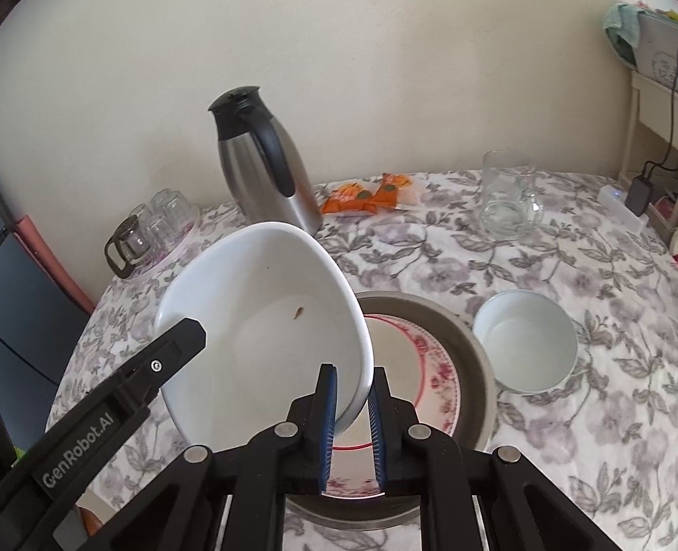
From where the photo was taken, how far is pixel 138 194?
709 millimetres

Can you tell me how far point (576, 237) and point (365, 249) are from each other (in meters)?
0.342

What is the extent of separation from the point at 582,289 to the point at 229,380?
16.23 inches

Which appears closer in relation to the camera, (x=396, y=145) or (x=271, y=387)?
(x=271, y=387)

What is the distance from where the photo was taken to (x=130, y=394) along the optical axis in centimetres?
7.2

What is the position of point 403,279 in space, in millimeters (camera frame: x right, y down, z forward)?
(86, 5, 385)

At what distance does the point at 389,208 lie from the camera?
479 mm

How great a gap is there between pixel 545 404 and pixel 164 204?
79.0 centimetres

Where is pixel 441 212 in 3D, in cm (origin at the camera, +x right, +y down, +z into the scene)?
(16.2, -10.2, 44.5)

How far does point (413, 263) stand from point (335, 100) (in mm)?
366

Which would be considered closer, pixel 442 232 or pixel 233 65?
pixel 442 232

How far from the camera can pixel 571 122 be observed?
1.378 ft

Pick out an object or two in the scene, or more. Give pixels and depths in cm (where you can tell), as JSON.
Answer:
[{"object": "pink-flowered plate", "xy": [439, 371], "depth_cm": 24.2}, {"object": "steel jug", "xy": [266, 165]}, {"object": "small white bowl", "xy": [525, 342], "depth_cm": 25.8}, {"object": "large white bowl", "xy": [257, 333], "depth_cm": 17.1}, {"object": "grey round pan", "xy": [470, 338], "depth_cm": 24.0}, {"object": "glass pitcher", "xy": [508, 199]}]

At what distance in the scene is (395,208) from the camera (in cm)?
47.4

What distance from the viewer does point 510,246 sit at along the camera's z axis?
0.369 m

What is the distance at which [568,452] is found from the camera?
18.1 centimetres

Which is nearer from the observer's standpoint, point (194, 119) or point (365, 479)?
point (365, 479)

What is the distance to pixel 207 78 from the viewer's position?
18.88 inches
